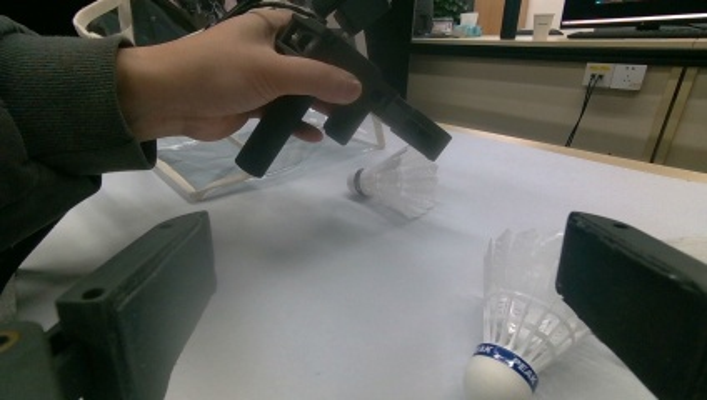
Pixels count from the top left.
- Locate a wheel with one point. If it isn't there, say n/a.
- n/a
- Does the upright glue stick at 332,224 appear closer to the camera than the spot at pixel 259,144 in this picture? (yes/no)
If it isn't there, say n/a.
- n/a
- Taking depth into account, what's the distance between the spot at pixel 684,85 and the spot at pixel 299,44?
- ~55.5 inches
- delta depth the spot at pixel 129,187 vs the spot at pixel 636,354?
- ~12.3 inches
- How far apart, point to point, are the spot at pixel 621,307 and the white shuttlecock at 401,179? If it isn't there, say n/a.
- ~9.4 inches
